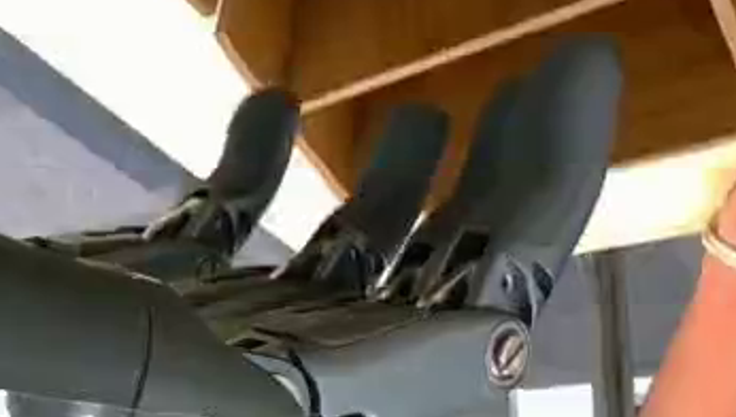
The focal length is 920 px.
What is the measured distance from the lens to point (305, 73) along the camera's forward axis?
0.214 m

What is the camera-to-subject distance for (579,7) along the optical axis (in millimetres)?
177

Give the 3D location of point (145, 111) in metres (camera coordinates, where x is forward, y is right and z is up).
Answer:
(0.441, -0.104, 0.046)

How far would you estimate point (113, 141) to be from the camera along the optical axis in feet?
6.598

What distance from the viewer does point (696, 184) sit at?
0.486m

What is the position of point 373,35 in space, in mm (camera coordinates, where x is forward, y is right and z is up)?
(207, 1, 39)

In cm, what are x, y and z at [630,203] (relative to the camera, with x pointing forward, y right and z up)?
(51.0, 14.8, 0.3)

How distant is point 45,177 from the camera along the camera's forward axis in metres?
2.162

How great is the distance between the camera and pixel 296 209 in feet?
1.740

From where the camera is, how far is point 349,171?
0.227 m

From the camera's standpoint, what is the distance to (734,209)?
461mm

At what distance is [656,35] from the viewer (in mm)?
197
